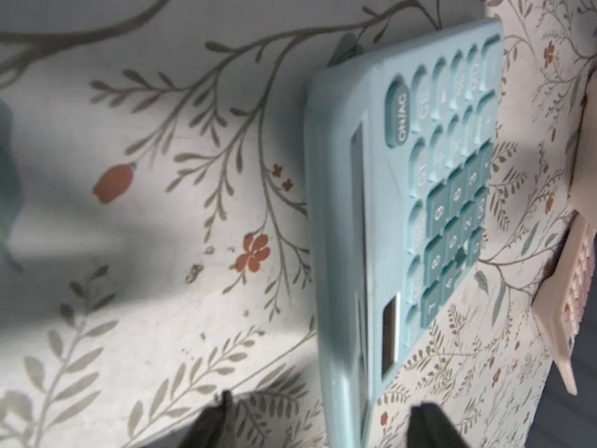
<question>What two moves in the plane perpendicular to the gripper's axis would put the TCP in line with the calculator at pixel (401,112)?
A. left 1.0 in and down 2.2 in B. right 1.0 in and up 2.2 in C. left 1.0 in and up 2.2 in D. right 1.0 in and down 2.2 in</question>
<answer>B. right 1.0 in and up 2.2 in</answer>
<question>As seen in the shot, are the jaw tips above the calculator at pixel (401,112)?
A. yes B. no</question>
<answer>B. no</answer>
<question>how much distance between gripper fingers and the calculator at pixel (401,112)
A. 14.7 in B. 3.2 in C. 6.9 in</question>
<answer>B. 3.2 in</answer>
